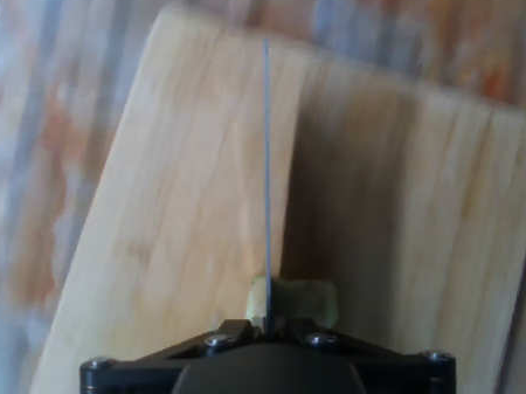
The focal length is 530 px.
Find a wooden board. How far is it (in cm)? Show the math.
Position in the image: (421, 160)
Endpoints: (290, 201), (525, 255)
Apparent size = sqrt((525 - 290)^2 + (255 - 201)^2) = 241 px
Physical size: about 13.3 cm
Depth = focal length * physical size / apparent size = 530 * 13.3 / 241 = 29.2 cm
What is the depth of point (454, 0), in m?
0.323
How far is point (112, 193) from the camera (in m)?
0.287
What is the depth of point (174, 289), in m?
0.283
